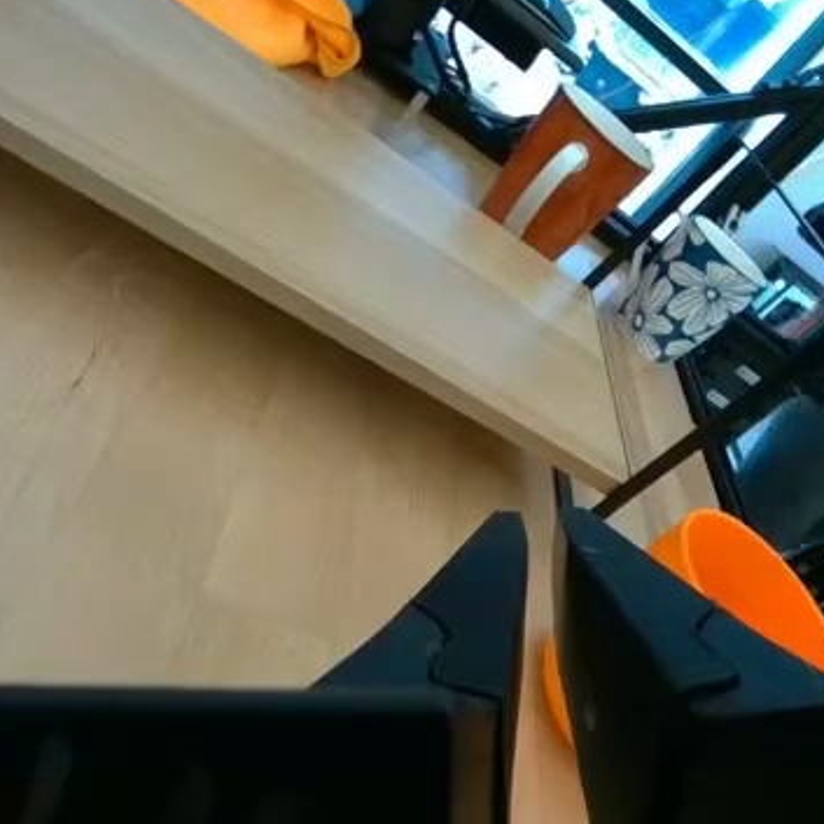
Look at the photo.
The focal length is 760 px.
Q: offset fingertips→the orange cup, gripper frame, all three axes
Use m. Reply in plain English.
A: Along the gripper's own axes, the orange cup is offset from the fingertips by 0.088 m right, 0.104 m down and 0.178 m forward.
